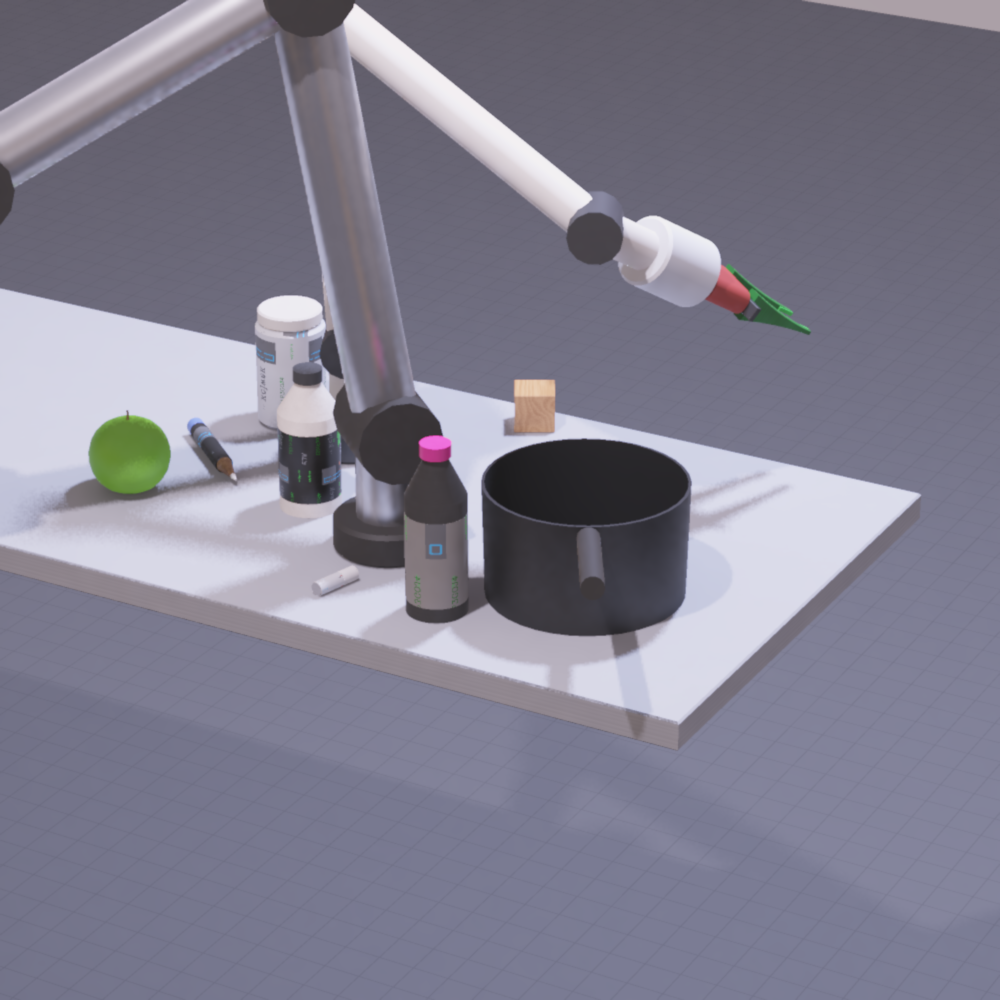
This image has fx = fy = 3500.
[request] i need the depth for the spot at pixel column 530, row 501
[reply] 3.41 metres
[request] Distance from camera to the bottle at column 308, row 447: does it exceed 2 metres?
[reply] yes
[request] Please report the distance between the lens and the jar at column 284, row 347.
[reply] 3.65 metres
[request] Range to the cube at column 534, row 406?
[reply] 3.68 metres
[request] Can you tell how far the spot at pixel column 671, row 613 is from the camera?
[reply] 3.31 metres
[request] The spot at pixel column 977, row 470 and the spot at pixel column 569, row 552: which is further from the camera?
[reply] the spot at pixel column 977, row 470
